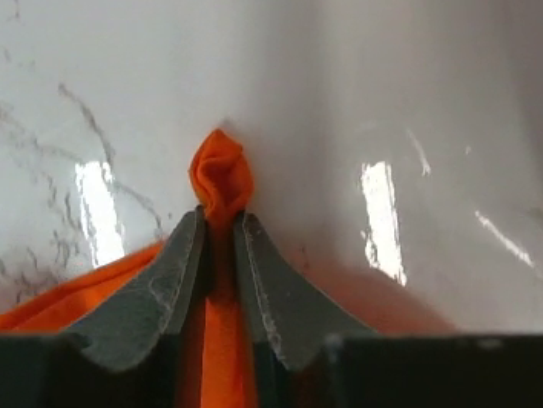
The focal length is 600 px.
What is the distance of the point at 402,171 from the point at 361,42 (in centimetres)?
3.3

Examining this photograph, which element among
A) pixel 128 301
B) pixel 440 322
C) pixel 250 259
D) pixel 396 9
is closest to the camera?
pixel 128 301

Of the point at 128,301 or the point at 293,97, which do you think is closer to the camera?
the point at 128,301

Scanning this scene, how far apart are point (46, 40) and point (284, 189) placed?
70mm

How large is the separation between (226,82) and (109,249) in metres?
0.054

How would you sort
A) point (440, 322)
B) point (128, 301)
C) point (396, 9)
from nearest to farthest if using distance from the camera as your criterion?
point (128, 301) → point (396, 9) → point (440, 322)

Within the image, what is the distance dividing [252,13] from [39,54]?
5.4 centimetres

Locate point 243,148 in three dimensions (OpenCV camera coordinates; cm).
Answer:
(-0.7, -1.4, 14.9)

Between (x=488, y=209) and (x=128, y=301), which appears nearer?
(x=128, y=301)

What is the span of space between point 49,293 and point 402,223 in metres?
0.094

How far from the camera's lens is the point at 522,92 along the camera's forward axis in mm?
144

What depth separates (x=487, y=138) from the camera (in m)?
0.147

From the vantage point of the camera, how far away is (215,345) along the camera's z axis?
0.150 m

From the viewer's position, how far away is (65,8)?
0.140 metres

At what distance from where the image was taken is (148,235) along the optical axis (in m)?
0.155

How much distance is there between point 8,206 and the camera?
0.154 meters

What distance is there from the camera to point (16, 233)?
15.6 centimetres

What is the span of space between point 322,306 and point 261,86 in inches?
2.69

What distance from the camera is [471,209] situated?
0.152 m

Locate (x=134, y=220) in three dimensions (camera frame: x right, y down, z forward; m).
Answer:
(-0.036, 0.004, 0.155)

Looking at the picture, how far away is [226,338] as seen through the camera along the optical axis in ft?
0.491

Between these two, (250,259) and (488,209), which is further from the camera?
(488,209)

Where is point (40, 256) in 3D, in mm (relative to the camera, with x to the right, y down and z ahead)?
(-62, 14, 158)
